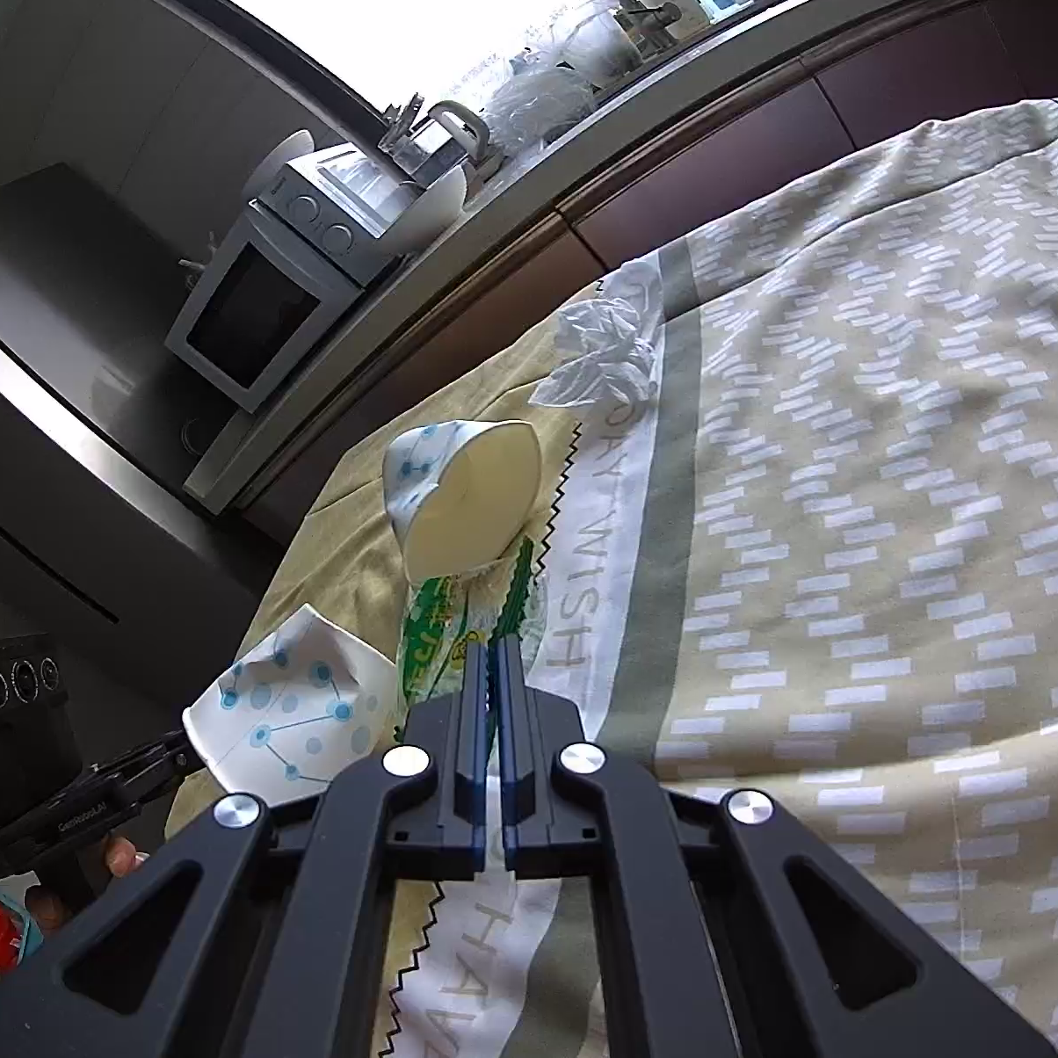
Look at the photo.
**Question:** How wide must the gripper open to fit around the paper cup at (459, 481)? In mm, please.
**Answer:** 78 millimetres

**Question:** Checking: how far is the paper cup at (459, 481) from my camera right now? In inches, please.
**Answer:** 9.1 inches

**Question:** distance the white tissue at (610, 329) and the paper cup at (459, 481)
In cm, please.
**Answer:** 10.7 centimetres

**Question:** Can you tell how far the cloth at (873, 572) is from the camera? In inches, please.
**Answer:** 4.6 inches

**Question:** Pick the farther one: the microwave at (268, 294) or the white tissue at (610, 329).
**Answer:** the microwave

